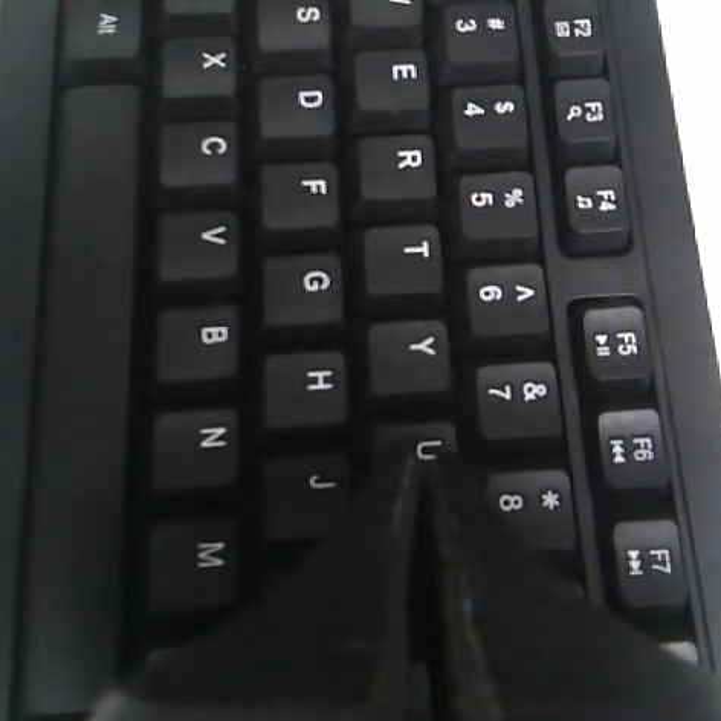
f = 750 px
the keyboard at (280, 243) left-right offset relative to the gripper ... Left 2.6 cm
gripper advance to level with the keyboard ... 4.1 cm
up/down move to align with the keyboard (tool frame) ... Up 4.0 cm
